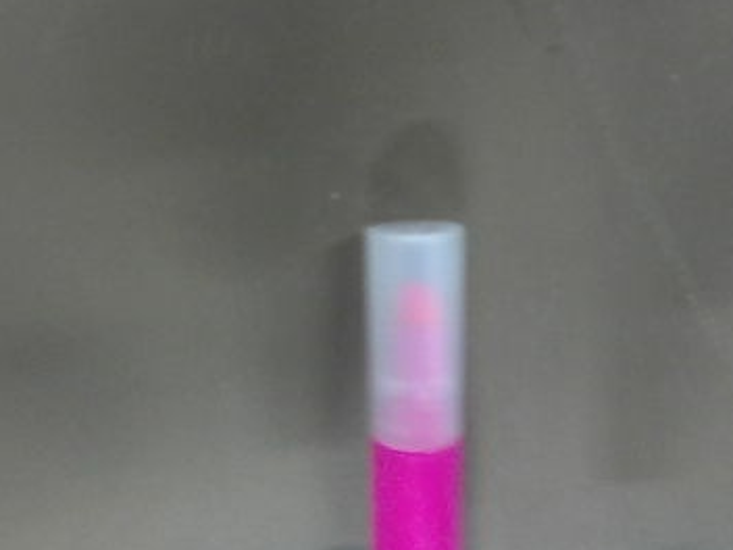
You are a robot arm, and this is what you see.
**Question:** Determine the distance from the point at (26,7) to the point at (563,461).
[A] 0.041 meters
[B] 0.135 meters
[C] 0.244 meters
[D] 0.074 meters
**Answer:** [B]

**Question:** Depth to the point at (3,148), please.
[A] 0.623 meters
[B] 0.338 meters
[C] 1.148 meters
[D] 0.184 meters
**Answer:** [D]

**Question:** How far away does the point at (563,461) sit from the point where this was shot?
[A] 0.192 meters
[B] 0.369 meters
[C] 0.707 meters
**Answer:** [A]

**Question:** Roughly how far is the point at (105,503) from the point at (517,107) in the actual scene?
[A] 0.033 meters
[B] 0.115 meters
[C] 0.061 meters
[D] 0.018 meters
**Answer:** [B]

